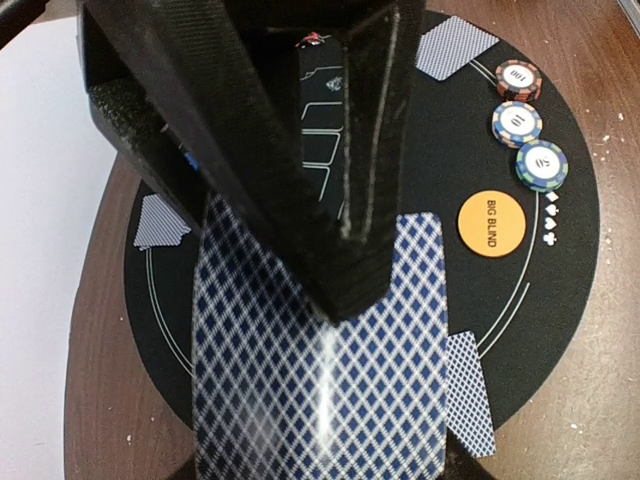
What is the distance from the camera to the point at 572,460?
0.15 metres

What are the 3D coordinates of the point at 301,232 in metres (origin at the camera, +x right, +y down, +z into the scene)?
(-0.004, -0.003, 0.054)

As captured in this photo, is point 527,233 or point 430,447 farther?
point 527,233

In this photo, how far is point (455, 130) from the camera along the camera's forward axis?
0.25 metres

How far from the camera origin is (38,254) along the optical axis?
1.122 ft

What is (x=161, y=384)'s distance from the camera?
28.6 cm

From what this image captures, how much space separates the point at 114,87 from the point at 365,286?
0.259 ft

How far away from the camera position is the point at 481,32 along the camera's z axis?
0.862 feet

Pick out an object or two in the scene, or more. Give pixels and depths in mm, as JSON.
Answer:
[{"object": "orange Big Blind disc", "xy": [492, 223], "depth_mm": 216}, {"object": "round black mat", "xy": [570, 290], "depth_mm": 186}]

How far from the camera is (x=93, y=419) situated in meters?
0.32

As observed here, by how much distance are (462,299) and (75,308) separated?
0.49 meters

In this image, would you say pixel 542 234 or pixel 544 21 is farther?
pixel 544 21

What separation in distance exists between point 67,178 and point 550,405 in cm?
59.7

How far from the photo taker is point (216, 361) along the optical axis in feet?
0.20

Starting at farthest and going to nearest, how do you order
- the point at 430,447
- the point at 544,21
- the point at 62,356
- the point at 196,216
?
the point at 62,356 → the point at 544,21 → the point at 196,216 → the point at 430,447

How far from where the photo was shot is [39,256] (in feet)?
1.12

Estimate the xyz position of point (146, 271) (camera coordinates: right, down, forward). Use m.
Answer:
(-0.201, 0.023, 0.334)

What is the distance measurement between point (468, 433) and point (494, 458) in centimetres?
2.8
